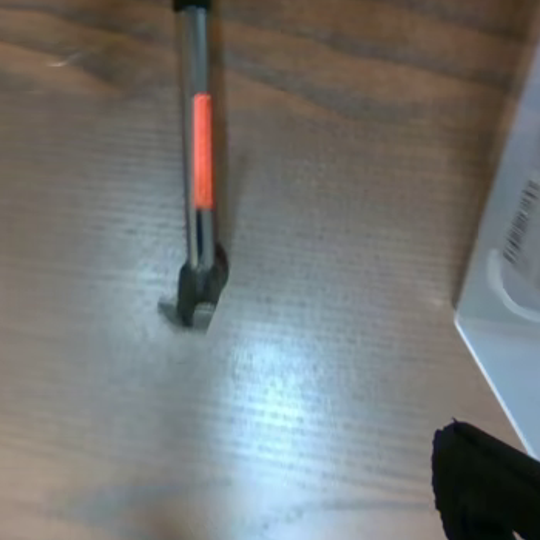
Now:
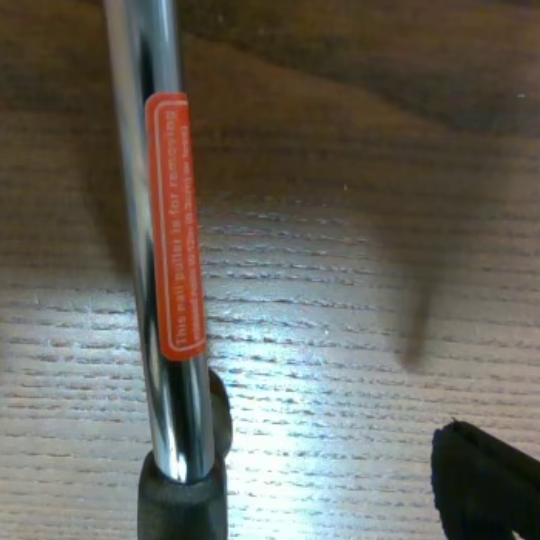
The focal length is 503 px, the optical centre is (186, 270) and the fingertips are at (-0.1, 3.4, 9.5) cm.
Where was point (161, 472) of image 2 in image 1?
[191, 263]
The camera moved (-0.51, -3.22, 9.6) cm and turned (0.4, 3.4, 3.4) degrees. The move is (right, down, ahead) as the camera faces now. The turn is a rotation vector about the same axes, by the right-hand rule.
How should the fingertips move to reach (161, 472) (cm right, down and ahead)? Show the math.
Same point in image 1: (191, 263)
Lens distortion: small
Corrected for the turn = (191, 263) rotated by (-0.4, -3.4, -3.4) degrees = (161, 267)
Disparity in y = 267 - 472 = -205 px
Pixels from centre = 267 - 270 = -3 px
Depth = (focal length * move down - pixels from centre * move ahead) / disparity = (503 * (-3.22) - (-3) * 9.6) / (-205) = (-1619.66 - (-28.8)) / (-205) = -1590.86 / (-205) = 7.8 cm
Right of the camera = (x - centre x) * depth / focal length = (161 - 186) * 7.8 / 503 = -0.4 cm
Down from the camera = (y - centre y) * depth / focal length = (472 - 270) * 7.8 / 503 = 3.1 cm
From the fingertips = (right, down, depth) - fingertips = (-0.4, 3.1, 7.8) - (-0.1, 3.4, 9.5) = (-0.3, -0.3, -1.7) cm
Would the fingertips close on that exact spot? yes
